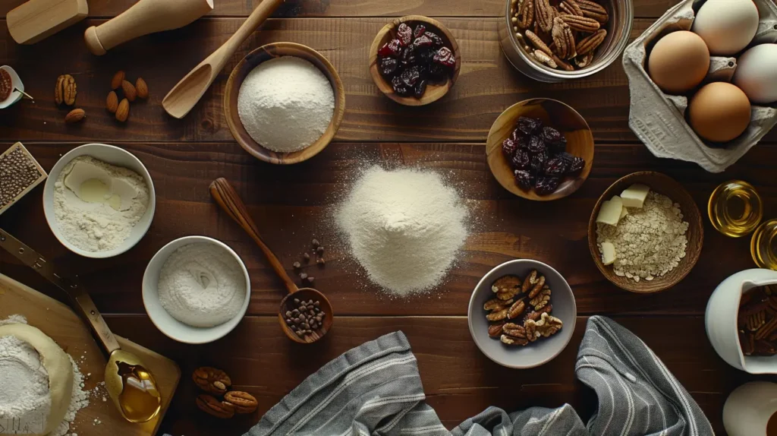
What's the depth of the small white bowl near (111, 159) in this frame, in centimetres?
Around 73.8 centimetres
How far from the camera would you say the wooden bowl of flour near (240, 77) is, in centimetres?
Around 72.6 centimetres
How far is the wooden bowl of flour near (240, 77) to the pile of flour on table near (403, 228), in centimetres?
Around 20.1 centimetres
Depth to the bowl of white flour near (99, 200), please. (Unit: centimetres)
Around 73.6 centimetres
Please estimate how far the small white bowl near (111, 159) lies from the bowl of white flour near (99, 200). (Unit: centimetres)
Around 4.0 centimetres
How far does the camera sit from the pile of flour on table near (403, 228), in centimetres?
Around 72.4 centimetres
How far into the scene is the wooden spoon near (294, 292), counting from the camera, in centimetres?
Around 73.8 centimetres
what is distance of the point at (188, 26) to the camera
(Unit: centimetres)
Around 76.2 centimetres
